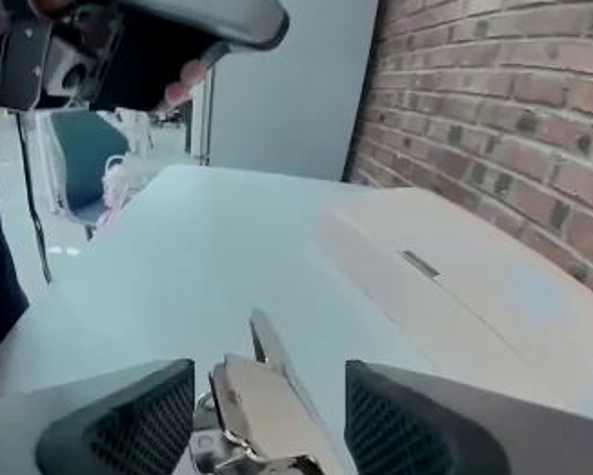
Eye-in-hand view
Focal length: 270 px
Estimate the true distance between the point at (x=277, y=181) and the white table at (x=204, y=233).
29.1 cm
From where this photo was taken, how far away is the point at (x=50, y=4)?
8.6 cm
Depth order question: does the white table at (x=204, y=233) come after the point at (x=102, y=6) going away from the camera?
Yes
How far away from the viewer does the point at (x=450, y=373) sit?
19.9 cm
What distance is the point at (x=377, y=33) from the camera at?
88.9 cm
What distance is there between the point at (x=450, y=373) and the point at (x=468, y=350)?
2.8 cm
